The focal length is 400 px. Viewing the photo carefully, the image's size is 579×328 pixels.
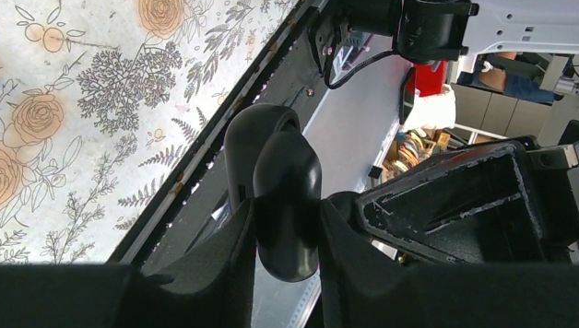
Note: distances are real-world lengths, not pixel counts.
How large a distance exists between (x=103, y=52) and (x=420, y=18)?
33.4 centimetres

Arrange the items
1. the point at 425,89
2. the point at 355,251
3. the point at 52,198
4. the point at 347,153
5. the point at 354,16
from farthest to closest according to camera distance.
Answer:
the point at 425,89 > the point at 347,153 > the point at 354,16 > the point at 52,198 > the point at 355,251

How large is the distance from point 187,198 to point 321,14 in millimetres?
258

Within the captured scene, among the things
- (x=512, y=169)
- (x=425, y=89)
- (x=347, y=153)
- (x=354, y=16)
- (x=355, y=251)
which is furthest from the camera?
(x=425, y=89)

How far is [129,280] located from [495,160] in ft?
0.610

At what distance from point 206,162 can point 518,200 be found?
0.841ft

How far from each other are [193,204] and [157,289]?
0.329m

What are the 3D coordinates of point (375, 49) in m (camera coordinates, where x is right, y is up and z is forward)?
(0.145, 0.193, 0.657)

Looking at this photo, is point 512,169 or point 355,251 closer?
point 355,251

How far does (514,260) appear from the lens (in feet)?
0.654

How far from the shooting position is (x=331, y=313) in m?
0.098

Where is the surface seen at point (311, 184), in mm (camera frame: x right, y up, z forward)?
(7, -7, 128)

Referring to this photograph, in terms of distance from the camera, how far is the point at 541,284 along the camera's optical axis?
33mm

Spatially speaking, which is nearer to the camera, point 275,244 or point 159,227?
point 275,244

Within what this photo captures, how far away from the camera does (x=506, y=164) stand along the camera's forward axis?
18.3 centimetres

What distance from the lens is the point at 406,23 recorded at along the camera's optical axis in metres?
0.444

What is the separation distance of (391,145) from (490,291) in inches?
40.38

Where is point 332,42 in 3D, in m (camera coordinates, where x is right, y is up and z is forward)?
(0.054, 0.152, 0.490)

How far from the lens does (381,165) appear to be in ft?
3.230

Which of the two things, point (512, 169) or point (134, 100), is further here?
point (134, 100)

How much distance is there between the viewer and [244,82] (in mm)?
375

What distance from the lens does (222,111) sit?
36.1 cm

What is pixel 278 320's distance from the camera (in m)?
0.670
